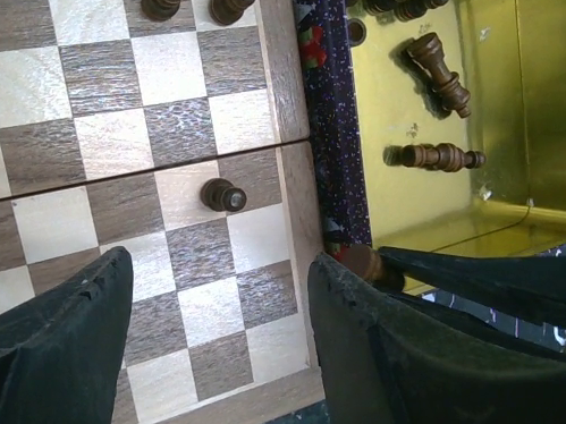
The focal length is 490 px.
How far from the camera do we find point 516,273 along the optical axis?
0.166 metres

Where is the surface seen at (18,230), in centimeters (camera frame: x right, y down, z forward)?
(-11.0, 0.8, 19.3)

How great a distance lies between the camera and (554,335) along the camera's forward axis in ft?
1.306

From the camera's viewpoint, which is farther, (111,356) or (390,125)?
(390,125)

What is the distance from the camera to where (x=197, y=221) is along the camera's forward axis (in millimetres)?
230

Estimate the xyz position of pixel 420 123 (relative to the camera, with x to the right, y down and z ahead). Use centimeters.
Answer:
(8.2, -5.5, 30.9)

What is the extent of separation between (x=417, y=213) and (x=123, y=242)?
0.611 feet

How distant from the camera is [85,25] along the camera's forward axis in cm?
19.6

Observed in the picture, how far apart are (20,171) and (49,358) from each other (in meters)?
0.140

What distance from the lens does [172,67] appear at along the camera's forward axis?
215 millimetres

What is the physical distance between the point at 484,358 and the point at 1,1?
205 millimetres

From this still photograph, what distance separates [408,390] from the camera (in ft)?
0.234

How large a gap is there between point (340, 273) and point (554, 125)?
27.0 cm

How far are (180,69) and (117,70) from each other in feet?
0.094

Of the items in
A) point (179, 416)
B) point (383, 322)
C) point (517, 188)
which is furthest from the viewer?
point (517, 188)

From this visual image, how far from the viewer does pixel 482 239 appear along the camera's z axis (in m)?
0.341

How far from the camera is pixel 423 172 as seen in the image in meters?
0.315

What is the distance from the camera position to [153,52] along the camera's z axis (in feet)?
0.690

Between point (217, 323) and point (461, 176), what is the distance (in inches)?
7.38

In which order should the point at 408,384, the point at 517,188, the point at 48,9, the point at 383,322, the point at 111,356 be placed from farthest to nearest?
1. the point at 517,188
2. the point at 48,9
3. the point at 111,356
4. the point at 383,322
5. the point at 408,384

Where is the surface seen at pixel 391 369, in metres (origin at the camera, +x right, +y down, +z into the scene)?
(0.016, 0.024, 0.077)

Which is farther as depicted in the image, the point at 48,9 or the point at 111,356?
the point at 48,9

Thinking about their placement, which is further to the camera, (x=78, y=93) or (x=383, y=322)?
(x=78, y=93)
